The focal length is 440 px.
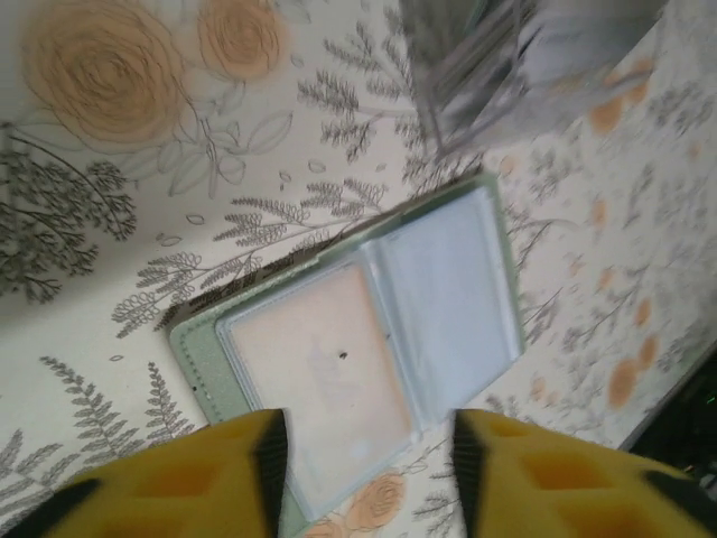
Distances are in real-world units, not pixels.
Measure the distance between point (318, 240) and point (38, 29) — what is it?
3.97 inches

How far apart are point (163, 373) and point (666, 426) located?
0.413m

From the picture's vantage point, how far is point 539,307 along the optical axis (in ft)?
0.823

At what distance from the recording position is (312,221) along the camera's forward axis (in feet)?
0.537

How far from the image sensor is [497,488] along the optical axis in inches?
2.63

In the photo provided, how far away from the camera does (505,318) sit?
23.4 centimetres

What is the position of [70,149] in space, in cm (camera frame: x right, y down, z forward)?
(-8.1, -3.3, 12.0)

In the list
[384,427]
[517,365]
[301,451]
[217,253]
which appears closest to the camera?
[217,253]

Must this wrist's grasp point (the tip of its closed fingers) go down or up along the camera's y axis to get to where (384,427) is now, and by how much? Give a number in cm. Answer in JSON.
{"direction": "down", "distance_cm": 3.6}

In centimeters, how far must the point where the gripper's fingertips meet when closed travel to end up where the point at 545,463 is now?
3.7

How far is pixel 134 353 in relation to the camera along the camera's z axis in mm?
136

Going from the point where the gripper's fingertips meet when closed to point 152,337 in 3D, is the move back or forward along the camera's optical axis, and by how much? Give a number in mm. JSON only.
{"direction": "forward", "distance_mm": 44}

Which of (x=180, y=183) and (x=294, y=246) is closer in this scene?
(x=180, y=183)

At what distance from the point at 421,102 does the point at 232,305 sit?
0.373 feet

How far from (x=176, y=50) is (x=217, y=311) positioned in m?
0.082

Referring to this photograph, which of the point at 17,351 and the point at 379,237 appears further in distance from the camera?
the point at 379,237

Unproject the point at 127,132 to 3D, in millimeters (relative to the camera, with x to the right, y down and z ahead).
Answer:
(-69, -40, 127)

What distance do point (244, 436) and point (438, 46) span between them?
0.165 metres

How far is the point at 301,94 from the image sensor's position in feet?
0.507

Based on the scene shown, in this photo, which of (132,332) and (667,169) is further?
(667,169)

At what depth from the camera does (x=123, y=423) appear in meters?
0.137

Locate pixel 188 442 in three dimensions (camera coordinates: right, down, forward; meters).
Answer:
(-0.030, 0.030, 0.075)

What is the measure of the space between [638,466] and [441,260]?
0.126 metres

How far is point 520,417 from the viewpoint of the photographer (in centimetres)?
25.6

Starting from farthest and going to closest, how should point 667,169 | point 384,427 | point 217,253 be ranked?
point 667,169, point 384,427, point 217,253

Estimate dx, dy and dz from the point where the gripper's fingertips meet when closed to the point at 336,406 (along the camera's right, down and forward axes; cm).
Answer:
(-1.2, 2.1, 8.3)

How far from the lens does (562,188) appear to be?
248 millimetres
